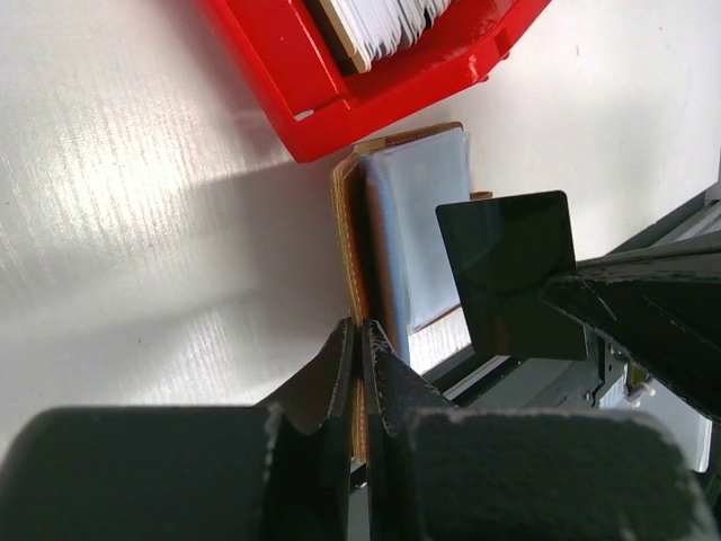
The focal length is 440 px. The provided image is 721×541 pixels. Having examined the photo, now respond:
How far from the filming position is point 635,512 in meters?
0.030

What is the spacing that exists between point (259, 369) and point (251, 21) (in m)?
0.131

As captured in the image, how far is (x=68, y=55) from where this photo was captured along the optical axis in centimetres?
13.3

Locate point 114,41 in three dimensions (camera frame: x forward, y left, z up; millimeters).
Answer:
(140, 78, 73)

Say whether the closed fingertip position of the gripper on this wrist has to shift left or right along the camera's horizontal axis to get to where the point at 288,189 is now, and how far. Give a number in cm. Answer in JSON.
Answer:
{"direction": "left", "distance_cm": 2.9}

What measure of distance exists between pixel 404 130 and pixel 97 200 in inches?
5.46

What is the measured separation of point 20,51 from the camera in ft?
0.413

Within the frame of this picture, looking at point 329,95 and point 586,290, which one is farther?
point 586,290

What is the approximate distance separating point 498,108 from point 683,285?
0.505 ft

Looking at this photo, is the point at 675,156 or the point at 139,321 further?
the point at 675,156

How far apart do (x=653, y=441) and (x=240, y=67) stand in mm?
150

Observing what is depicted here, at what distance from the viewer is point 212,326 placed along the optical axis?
17.5cm

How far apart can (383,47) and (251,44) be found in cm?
4.1

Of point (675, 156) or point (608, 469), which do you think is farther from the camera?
point (675, 156)

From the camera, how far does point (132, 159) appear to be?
14.8cm

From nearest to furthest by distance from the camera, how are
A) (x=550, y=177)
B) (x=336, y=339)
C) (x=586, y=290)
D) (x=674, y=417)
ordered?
(x=336, y=339) → (x=586, y=290) → (x=550, y=177) → (x=674, y=417)

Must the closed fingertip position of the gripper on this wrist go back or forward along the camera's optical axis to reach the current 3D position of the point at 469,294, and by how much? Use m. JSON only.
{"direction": "forward", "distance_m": 0.037}

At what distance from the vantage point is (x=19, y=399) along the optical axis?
0.458ft

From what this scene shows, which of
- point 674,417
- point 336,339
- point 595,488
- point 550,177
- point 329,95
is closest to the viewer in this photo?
point 595,488

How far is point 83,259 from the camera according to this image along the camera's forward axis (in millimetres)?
143

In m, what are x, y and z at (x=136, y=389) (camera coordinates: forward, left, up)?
(0.161, 0.082, -0.043)

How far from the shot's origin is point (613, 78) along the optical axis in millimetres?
354

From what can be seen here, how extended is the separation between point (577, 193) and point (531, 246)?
8.02 inches

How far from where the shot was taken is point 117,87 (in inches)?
5.59

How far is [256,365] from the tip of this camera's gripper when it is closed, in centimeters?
6.4

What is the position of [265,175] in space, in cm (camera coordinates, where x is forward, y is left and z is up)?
(17.9, 3.9, 3.9)

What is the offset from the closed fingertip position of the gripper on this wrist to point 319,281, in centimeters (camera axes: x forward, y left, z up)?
(5.6, 1.8, 1.3)
